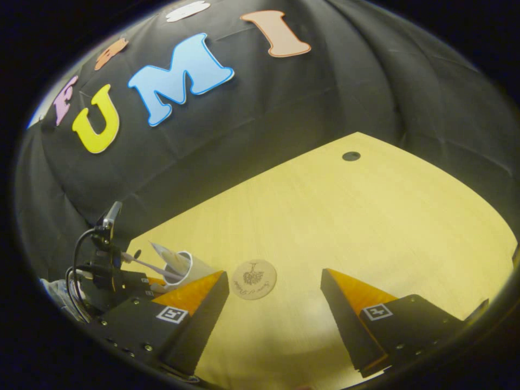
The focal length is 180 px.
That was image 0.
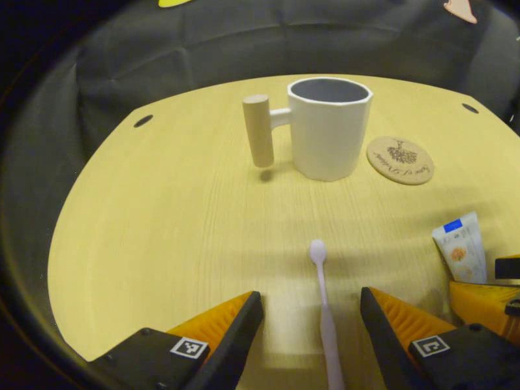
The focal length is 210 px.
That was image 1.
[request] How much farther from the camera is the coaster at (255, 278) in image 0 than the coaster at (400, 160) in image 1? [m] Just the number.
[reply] 0.045
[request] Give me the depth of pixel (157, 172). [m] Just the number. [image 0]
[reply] 0.600
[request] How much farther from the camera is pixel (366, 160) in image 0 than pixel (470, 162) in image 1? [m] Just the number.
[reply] 0.185
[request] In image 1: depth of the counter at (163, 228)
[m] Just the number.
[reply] 0.228
